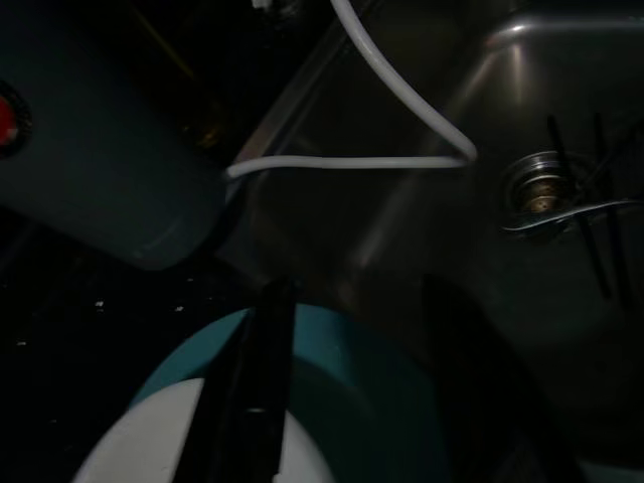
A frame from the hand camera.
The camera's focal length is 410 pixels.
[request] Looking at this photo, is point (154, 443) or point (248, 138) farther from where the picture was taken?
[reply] point (248, 138)
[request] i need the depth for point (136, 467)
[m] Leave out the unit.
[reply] 0.178
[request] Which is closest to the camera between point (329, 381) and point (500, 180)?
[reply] point (329, 381)
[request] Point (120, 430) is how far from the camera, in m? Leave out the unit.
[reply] 0.183
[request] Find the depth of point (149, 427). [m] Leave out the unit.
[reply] 0.183
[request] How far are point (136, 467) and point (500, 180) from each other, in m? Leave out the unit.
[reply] 0.428
